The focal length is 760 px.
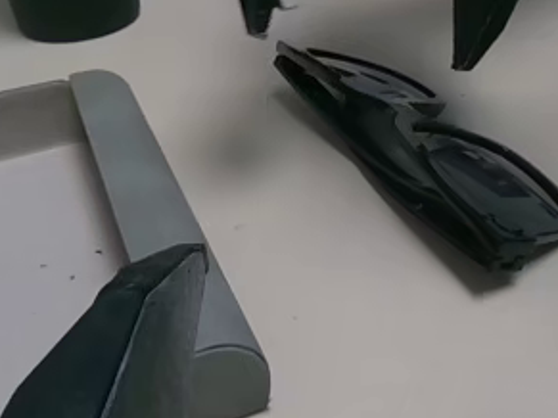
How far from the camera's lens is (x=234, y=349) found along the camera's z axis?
0.551 feet

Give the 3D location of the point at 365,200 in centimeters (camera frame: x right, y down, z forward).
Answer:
(2.8, -0.3, 24.3)

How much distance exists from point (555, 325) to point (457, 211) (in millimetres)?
41

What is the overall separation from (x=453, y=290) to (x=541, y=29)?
186 millimetres

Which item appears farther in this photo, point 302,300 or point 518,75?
point 518,75

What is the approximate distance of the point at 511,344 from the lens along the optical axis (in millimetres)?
185

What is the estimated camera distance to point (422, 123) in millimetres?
246

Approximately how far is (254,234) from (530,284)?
0.276ft

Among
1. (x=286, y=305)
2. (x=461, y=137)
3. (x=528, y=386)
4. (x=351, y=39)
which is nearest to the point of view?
(x=528, y=386)

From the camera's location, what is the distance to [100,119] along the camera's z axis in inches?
9.88

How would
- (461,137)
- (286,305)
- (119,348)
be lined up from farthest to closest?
(461,137) → (286,305) → (119,348)

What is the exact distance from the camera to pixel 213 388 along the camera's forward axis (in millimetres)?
170

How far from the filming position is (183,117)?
11.84 inches

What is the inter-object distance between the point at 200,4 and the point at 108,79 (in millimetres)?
141

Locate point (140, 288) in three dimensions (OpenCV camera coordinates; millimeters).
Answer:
(-18, 11, 104)

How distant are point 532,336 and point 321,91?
0.420 feet

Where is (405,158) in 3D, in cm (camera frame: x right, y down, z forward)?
(4.0, -1.6, 23.4)

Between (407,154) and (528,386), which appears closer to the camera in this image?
(528,386)

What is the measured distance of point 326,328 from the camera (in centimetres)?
19.7

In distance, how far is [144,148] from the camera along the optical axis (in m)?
0.235

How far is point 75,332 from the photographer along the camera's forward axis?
0.096m

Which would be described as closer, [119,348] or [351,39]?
[119,348]

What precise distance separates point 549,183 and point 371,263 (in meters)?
0.063
